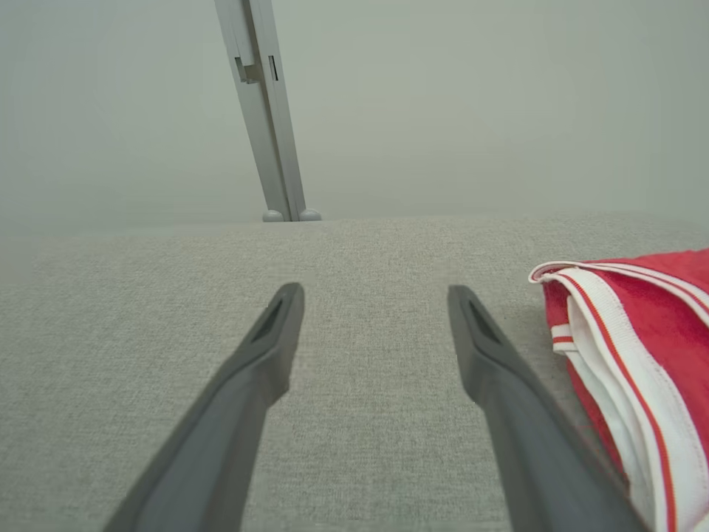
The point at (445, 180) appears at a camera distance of 65.0 cm.
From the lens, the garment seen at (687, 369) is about 15.4 cm away.
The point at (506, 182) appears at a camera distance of 64.4 cm.
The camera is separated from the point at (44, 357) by 24.9 cm.
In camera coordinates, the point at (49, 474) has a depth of 18.3 cm.
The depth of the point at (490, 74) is 55.2 cm.
